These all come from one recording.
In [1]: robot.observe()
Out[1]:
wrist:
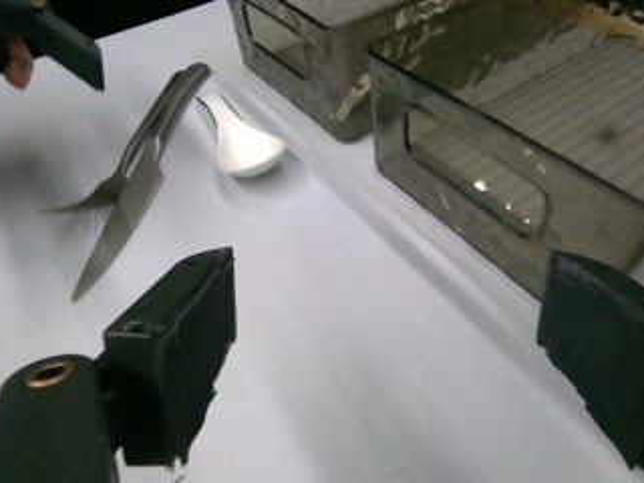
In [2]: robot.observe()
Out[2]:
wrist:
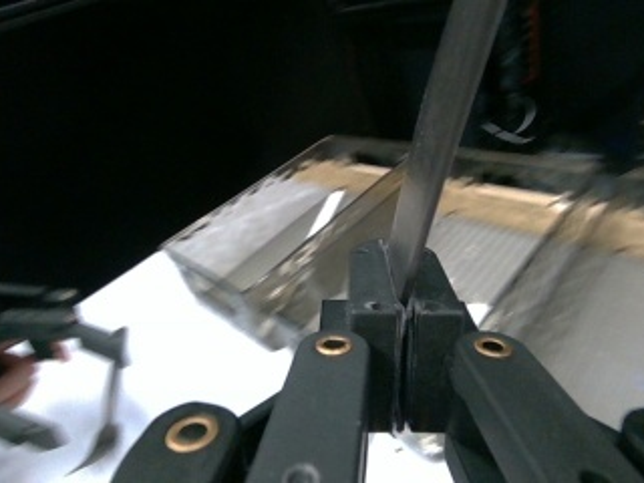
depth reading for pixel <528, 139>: 173 cm
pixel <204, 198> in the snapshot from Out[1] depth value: 27 cm
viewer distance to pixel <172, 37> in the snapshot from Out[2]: 106 cm
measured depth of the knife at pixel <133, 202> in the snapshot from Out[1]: 28 cm
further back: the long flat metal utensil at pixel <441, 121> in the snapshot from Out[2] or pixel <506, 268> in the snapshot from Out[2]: Pixel <506, 268> in the snapshot from Out[2]
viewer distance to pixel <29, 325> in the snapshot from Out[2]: 30 cm
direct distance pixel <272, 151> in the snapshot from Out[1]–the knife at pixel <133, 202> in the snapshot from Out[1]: 9 cm
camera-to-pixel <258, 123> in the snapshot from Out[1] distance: 32 cm
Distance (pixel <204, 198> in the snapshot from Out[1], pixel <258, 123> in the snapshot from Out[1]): 8 cm
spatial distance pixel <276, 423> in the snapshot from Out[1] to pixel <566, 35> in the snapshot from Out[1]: 33 cm
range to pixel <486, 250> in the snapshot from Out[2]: 42 cm
